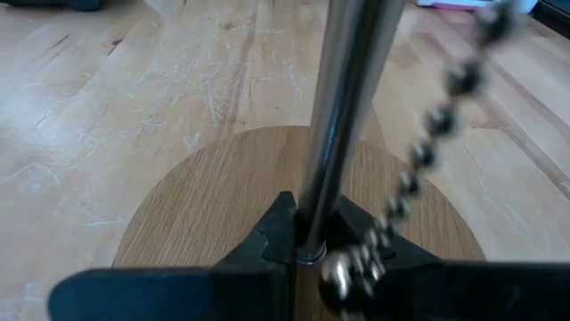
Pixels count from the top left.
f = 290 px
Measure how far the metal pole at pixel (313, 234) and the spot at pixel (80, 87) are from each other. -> Around 0.247 metres.
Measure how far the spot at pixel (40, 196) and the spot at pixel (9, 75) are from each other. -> Around 0.162 metres.
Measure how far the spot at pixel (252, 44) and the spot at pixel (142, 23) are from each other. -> Around 0.145 metres.
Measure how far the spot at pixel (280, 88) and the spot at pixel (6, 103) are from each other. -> Around 0.213 metres.
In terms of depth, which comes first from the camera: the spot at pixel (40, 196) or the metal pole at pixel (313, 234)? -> The metal pole at pixel (313, 234), by the look of it.
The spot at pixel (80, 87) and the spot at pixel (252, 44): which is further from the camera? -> The spot at pixel (252, 44), by depth.
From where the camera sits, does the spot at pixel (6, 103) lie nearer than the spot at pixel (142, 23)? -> yes
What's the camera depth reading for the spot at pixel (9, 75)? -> Roughly 0.243 metres from the viewpoint.
